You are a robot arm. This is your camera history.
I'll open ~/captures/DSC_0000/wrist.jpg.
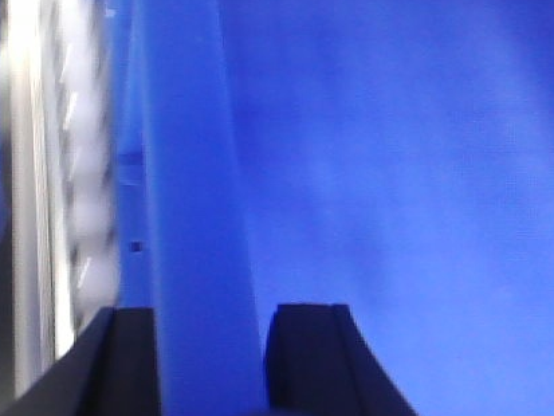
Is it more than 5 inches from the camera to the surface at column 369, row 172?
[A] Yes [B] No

A

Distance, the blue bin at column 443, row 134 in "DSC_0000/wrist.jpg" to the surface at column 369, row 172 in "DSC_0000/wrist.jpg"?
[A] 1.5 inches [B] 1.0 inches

A

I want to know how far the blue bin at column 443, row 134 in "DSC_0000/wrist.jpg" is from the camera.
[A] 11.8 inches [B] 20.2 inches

A

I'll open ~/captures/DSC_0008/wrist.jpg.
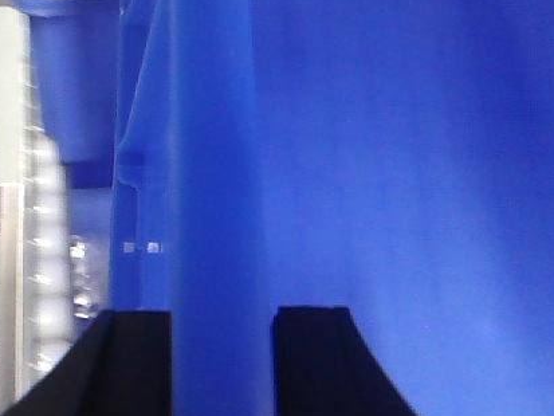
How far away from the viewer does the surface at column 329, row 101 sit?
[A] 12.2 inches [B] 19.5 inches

A

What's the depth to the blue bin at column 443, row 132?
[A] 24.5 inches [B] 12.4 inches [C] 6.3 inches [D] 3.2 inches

B

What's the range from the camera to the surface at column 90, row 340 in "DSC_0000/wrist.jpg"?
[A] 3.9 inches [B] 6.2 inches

A

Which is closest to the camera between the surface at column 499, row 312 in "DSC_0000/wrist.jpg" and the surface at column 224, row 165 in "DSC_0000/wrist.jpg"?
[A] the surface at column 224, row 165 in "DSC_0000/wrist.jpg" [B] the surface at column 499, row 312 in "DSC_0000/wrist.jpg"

A

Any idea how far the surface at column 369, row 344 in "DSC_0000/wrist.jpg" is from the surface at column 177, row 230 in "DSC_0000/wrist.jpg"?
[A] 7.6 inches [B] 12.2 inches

A

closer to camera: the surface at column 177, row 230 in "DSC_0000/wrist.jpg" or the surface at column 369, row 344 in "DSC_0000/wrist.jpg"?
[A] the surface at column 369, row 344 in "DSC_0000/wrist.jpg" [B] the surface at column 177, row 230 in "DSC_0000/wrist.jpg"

B

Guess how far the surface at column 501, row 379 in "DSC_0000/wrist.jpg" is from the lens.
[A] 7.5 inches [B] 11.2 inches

B

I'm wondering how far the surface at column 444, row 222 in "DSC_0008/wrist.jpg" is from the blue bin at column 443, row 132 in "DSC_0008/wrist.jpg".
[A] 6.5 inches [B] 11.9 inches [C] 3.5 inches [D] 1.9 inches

D

